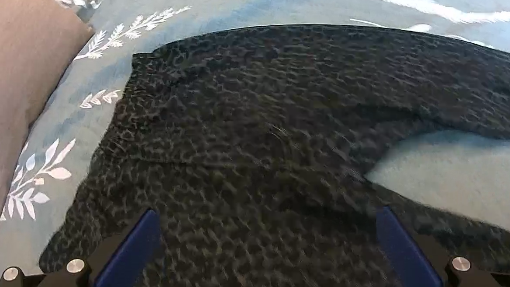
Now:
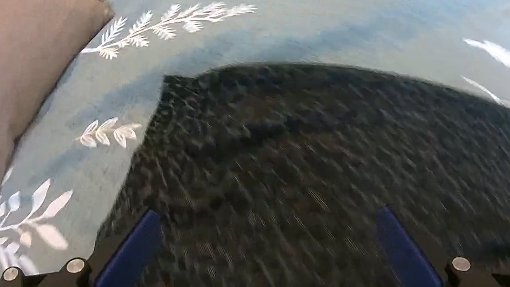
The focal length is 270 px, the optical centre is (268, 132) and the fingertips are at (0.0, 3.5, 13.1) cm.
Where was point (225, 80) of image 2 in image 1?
[172, 50]
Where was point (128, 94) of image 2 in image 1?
[111, 72]
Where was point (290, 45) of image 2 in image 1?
[213, 23]
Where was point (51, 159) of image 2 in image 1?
[58, 124]
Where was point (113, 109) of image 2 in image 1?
[101, 84]
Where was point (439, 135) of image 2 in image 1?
[320, 55]
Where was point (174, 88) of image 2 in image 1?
[139, 59]
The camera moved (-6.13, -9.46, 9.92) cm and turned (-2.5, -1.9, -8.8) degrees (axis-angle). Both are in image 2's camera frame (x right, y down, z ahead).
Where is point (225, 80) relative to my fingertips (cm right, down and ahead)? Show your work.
Match in image 1: (172, 50)
Lens distortion: too large to triangulate
Depth ~ 22.5 cm
Right of the camera = (x - centre x) * depth / focal length = (225 - 268) * 22.5 / 270 = -3.6 cm
Down from the camera = (y - centre y) * depth / focal length = (80 - 132) * 22.5 / 270 = -4.3 cm
Offset = (right, down, depth) - fingertips = (-3.6, -4.3, 22.5) - (0.0, 3.5, 13.1) = (-3.6, -7.8, 9.4) cm
If I closed now, would that point be between the fingertips? no
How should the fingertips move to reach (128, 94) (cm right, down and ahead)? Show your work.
Match in image 1: (111, 72)
Lens distortion: too large to triangulate
Depth ~ 24.4 cm
Right of the camera ~ -14.1 cm
Down from the camera ~ -3.8 cm
Offset = (right, down, depth) - fingertips = (-14.1, -3.8, 24.4) - (0.0, 3.5, 13.1) = (-14.1, -7.3, 11.3) cm
If I closed now, would that point be between the fingertips? no
